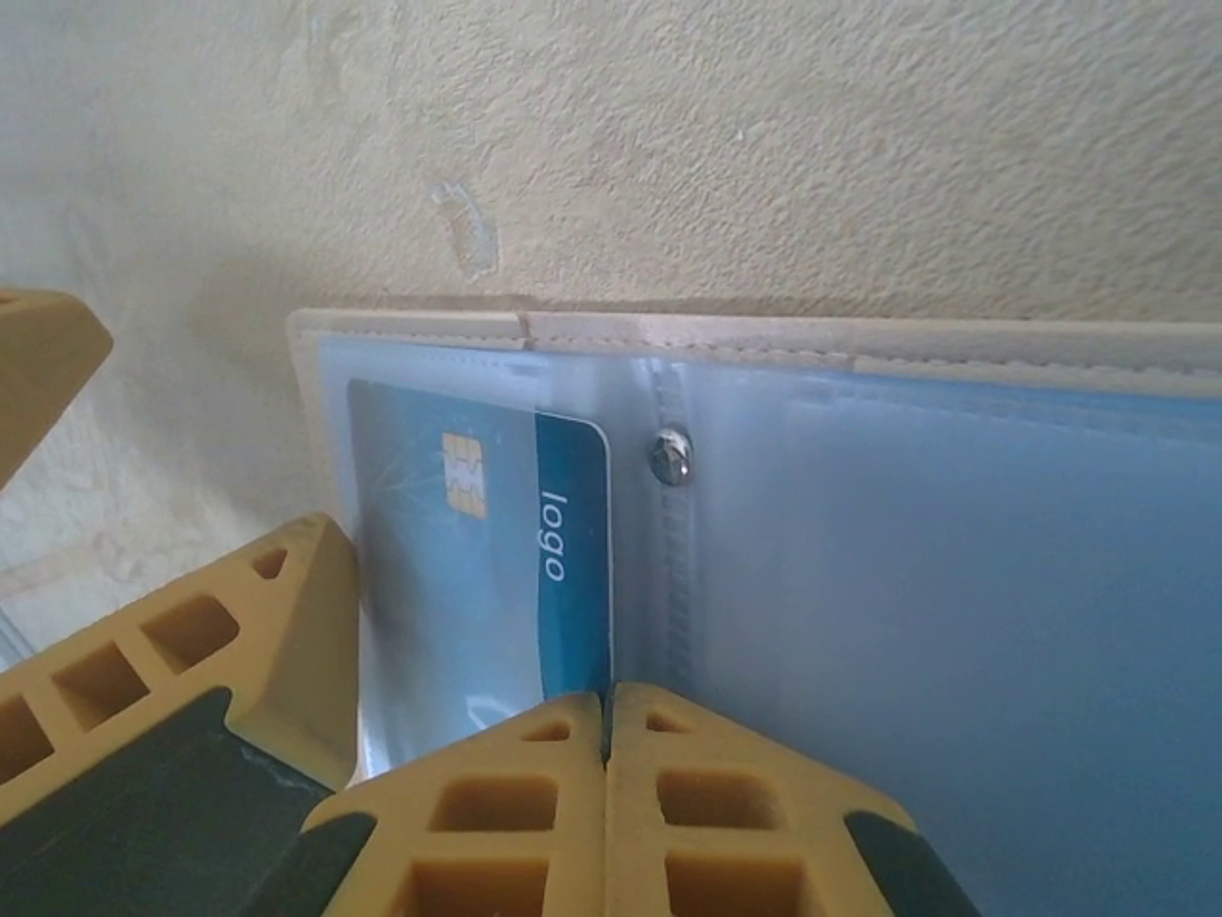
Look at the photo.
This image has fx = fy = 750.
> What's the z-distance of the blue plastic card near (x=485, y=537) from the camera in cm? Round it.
Around 11 centimeters.
